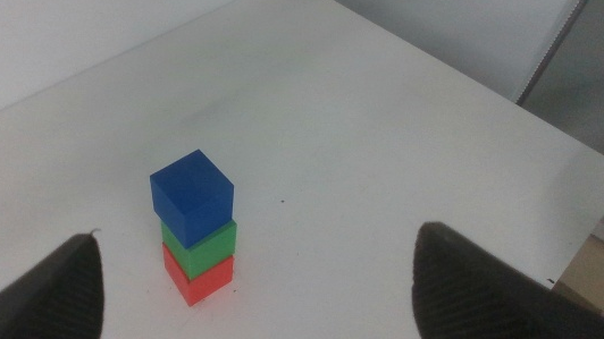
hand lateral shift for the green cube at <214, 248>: 0.027m left.
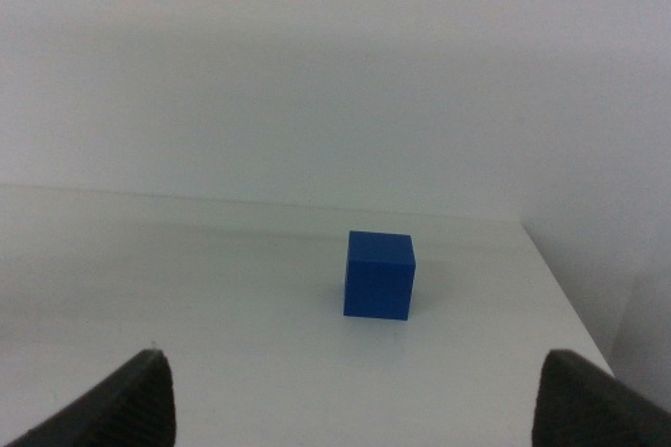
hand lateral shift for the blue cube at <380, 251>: 0.035m right.
